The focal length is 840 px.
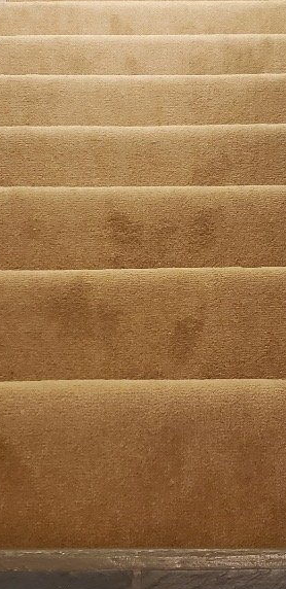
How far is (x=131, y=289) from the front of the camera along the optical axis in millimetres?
1415

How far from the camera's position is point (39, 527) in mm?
1115

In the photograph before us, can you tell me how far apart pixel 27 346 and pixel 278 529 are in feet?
1.69

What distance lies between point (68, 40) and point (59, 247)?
3.20ft

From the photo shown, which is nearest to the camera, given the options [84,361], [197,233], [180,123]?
[84,361]

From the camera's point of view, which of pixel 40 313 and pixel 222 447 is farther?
pixel 40 313

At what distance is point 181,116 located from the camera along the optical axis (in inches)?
83.1

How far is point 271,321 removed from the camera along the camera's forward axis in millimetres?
1410

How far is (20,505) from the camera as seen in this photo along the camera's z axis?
1.13m

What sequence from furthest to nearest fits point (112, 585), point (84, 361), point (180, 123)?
point (180, 123)
point (84, 361)
point (112, 585)

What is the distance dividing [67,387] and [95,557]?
0.26 m

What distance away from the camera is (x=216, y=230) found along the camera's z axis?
1.64 m

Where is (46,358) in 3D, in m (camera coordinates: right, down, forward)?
(-0.16, 0.11, 1.39)

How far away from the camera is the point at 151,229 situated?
64.1 inches

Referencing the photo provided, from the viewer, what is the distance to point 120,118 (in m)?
2.10

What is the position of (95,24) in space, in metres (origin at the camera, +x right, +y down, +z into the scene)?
(-0.15, -0.84, 2.61)

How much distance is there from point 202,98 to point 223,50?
30cm

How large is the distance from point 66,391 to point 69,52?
4.67 ft

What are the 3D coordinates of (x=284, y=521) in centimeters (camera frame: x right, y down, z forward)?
(19, 30, 112)

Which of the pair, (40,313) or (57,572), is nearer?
(57,572)

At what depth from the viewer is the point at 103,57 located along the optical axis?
2.34 meters

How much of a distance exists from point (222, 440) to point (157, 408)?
0.10 meters

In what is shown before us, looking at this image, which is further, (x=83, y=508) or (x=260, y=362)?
(x=260, y=362)
